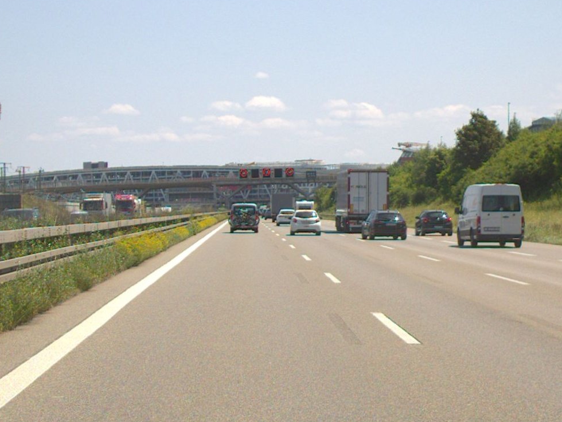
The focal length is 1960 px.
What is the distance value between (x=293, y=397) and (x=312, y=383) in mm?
1206

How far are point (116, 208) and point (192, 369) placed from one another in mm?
32233

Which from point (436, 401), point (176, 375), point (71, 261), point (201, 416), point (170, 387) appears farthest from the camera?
point (71, 261)

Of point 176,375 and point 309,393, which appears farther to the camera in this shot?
point 176,375

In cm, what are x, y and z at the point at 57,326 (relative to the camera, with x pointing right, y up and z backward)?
(-278, -142, -2438)

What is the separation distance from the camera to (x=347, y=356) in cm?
1999

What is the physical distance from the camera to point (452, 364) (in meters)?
19.1

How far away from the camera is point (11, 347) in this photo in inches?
827

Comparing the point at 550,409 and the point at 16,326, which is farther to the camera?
the point at 16,326

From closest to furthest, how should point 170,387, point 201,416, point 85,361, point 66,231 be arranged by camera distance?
point 201,416, point 170,387, point 85,361, point 66,231

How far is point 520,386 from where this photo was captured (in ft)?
55.1

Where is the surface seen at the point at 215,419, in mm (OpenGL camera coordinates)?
(-473, -1488, -14114)

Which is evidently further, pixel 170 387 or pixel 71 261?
pixel 71 261

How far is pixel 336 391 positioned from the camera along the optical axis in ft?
53.8

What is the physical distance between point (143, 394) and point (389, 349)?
5582mm

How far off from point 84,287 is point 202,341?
10919 millimetres

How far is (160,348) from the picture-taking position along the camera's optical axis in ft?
68.9

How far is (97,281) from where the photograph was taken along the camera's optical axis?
34.9m

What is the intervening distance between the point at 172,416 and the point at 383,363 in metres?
5.30

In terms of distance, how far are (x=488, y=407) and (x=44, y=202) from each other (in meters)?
19.9

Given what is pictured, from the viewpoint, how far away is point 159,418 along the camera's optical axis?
46.7 ft

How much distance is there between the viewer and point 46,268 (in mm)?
29754

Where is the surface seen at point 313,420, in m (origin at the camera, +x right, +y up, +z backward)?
(0.24, -1.49, -14.12)
